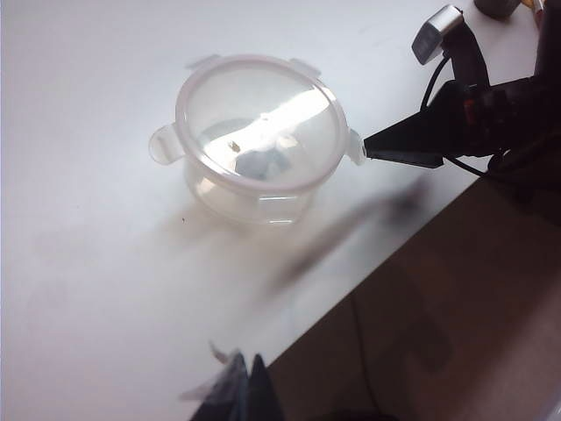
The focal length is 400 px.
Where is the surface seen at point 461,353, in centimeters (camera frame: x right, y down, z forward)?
(52.0, 42.5, 120.0)

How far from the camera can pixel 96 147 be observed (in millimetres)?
401

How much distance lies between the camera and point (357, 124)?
0.49m

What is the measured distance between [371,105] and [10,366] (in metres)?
0.46

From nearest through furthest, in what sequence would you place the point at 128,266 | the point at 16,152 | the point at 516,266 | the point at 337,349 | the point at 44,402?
1. the point at 44,402
2. the point at 128,266
3. the point at 16,152
4. the point at 337,349
5. the point at 516,266

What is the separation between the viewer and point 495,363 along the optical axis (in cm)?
120.8

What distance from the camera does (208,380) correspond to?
323 millimetres

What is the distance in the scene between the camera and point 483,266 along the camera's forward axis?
4.473 feet

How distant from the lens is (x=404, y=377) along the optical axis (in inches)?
44.47

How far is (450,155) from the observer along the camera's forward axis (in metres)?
0.34

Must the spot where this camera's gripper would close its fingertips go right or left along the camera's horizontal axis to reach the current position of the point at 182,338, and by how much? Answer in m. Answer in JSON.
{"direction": "left", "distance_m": 0.079}

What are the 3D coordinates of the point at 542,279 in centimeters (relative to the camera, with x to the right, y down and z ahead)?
(88.5, 23.6, 139.2)

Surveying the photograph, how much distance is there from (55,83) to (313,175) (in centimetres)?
30.2

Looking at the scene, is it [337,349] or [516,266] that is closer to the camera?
[337,349]

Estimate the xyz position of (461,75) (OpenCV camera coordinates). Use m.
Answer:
(0.145, -0.113, 0.334)

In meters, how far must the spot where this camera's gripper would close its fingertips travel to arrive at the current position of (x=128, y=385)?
0.26

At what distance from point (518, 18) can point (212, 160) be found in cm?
66.5

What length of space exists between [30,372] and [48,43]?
0.35 meters

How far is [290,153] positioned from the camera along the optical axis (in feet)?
1.24

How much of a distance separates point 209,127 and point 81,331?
0.660 feet

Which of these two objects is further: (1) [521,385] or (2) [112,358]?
(1) [521,385]

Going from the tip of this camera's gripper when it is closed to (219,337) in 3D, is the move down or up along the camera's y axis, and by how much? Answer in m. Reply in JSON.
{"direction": "down", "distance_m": 0.070}

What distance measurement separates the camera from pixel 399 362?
114.5 centimetres

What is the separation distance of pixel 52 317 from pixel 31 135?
186mm

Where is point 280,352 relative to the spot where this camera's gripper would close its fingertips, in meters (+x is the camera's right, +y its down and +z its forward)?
(0.002, 0.084, 0.251)

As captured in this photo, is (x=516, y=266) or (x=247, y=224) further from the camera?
(x=516, y=266)

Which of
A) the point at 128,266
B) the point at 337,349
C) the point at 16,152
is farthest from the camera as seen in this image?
the point at 337,349
